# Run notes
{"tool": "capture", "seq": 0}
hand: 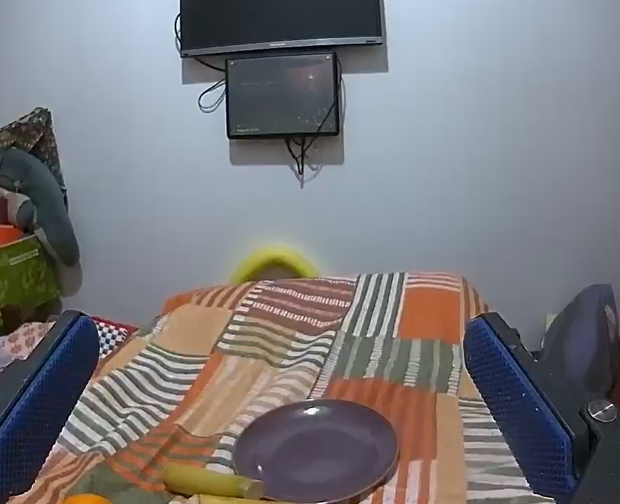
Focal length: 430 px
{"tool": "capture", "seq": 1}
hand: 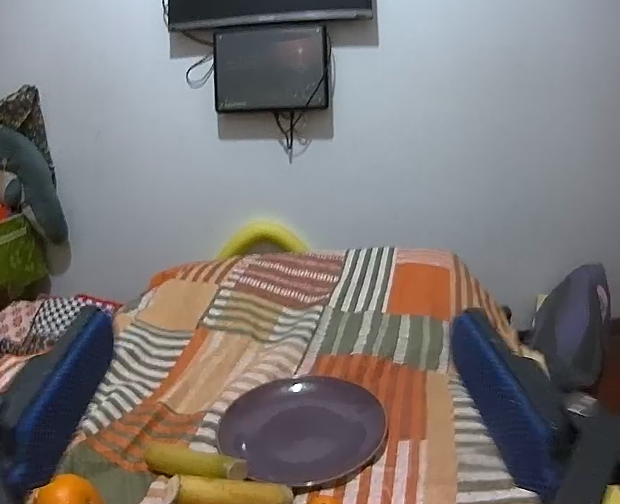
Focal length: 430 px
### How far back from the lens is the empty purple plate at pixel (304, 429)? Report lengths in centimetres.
49 cm

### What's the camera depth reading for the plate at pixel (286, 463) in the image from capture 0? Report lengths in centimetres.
48 cm

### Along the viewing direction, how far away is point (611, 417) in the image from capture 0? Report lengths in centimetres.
7 cm

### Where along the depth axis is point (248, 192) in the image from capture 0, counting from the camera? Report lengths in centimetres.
158 cm

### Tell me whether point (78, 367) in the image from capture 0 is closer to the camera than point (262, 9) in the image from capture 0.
yes

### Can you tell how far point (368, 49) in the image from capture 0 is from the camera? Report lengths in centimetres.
141 cm

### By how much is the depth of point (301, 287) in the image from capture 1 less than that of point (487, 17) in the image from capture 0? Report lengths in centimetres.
52 cm

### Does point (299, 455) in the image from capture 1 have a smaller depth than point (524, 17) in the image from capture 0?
yes

